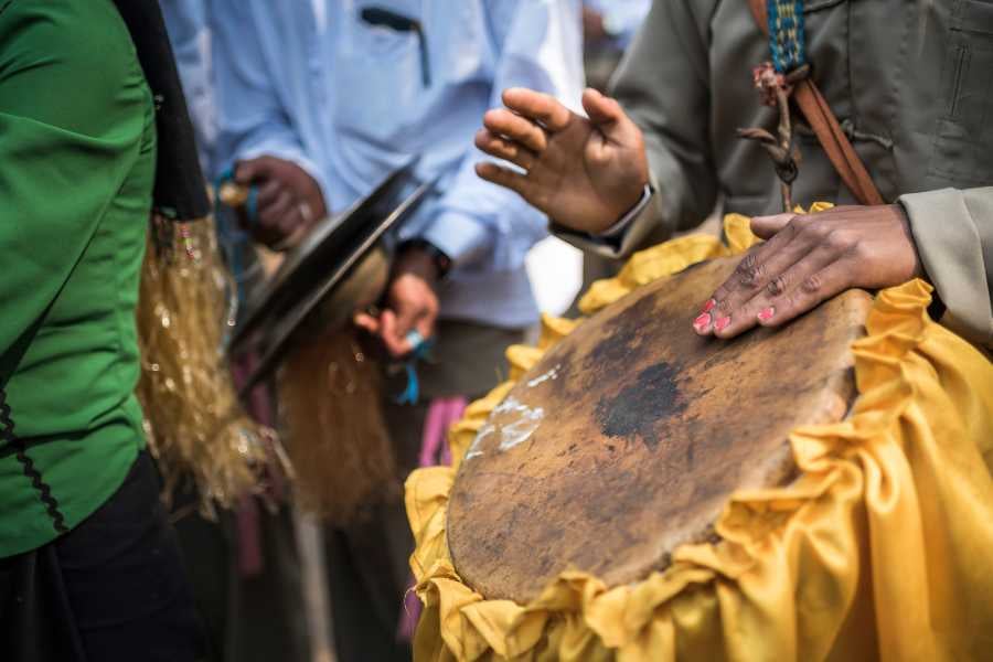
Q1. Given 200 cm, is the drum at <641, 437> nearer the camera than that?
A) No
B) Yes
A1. B

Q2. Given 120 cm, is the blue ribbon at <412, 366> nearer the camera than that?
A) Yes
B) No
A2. B

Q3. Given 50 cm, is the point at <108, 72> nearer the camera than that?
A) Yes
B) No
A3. B

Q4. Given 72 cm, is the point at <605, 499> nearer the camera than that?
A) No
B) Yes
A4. A

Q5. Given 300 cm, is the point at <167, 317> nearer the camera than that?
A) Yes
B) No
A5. A

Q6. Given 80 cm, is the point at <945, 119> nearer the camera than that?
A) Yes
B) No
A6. B

